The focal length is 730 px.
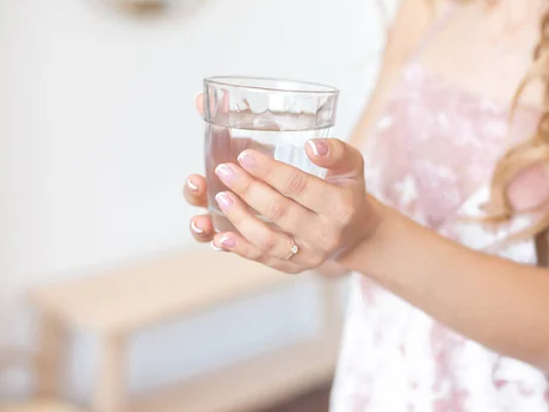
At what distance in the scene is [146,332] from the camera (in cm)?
206

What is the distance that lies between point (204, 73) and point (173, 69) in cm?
10

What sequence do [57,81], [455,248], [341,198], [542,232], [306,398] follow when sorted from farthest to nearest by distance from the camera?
[306,398] → [57,81] → [542,232] → [455,248] → [341,198]

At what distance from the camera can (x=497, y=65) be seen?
0.81m

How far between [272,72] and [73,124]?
0.64 metres

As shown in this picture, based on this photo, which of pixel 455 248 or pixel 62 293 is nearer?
pixel 455 248

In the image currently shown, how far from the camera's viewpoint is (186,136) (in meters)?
2.01

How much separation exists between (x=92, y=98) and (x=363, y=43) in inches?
37.6

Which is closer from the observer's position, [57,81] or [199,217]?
[199,217]

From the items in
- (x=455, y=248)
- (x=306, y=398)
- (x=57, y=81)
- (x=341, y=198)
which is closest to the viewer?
(x=341, y=198)

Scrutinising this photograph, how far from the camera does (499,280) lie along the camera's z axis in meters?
0.64

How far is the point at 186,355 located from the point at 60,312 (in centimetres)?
53

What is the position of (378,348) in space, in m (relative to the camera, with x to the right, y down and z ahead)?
(0.12, 0.17, 0.87)

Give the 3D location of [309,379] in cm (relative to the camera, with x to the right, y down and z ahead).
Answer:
(11, 52, 220)

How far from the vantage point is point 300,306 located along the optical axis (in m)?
2.43

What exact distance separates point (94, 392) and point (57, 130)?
0.65m

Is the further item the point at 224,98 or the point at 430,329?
the point at 430,329

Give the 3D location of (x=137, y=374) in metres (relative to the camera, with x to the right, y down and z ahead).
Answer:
(-0.38, 0.47, 2.07)

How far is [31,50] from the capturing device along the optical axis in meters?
1.69

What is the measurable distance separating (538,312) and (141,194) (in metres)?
1.47

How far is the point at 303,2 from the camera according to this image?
2.18 meters

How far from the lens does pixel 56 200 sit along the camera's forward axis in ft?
5.98

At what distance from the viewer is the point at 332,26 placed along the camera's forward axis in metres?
2.28
